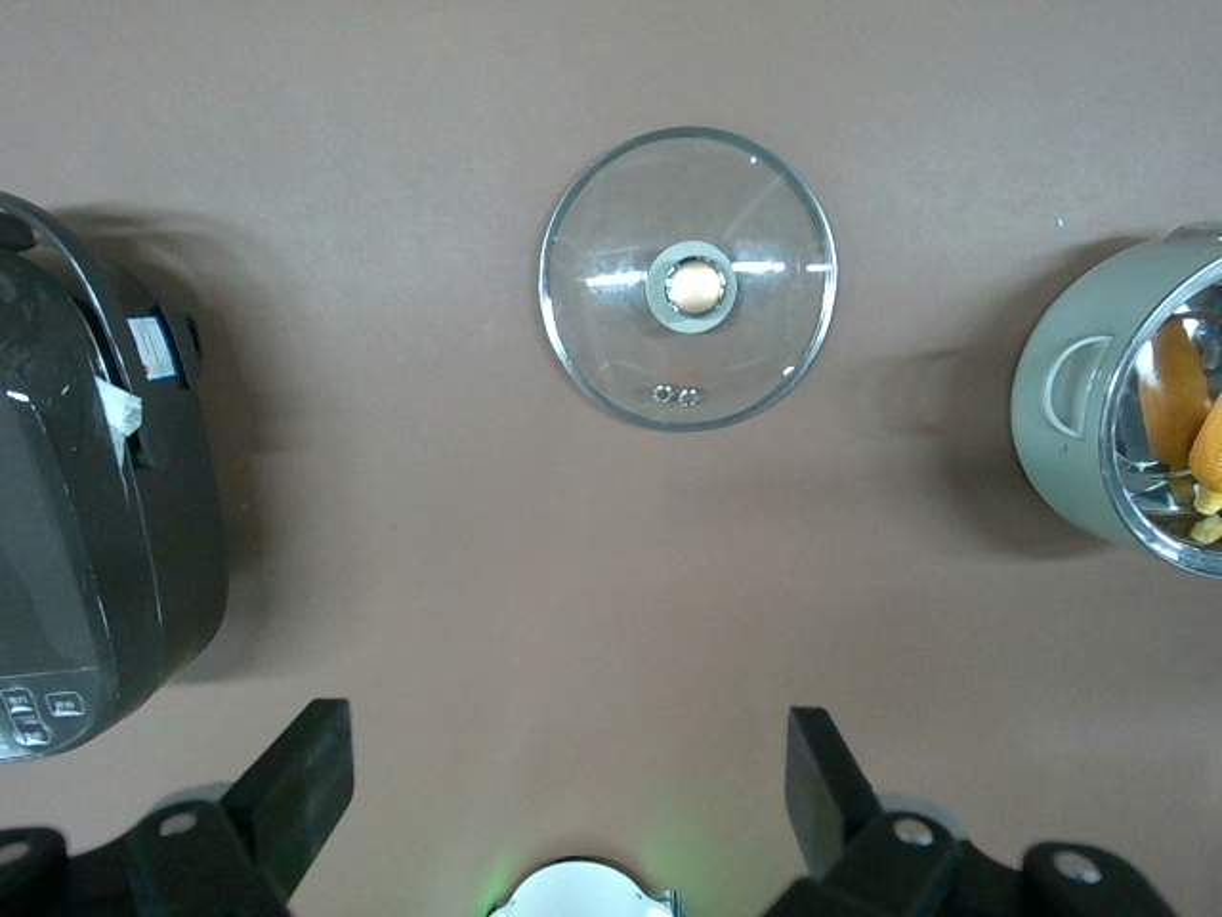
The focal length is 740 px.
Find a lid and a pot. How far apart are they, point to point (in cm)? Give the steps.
Lid: pixel (764, 333), depth: about 61.5 cm
Pot: pixel (1070, 411), depth: about 52.0 cm
Offset across the image: about 21.1 cm
Depth offset = 61.5 - 52.0 = 9.5 cm
Total distance = sqrt(offset across the image^2 + depth offset^2) = sqrt(21.1^2 + 9.5^2) = 23.1 cm
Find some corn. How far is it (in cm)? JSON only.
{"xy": [1177, 383], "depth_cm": 52.7}
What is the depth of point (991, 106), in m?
0.576
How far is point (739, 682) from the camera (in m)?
0.687
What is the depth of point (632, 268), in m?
0.602
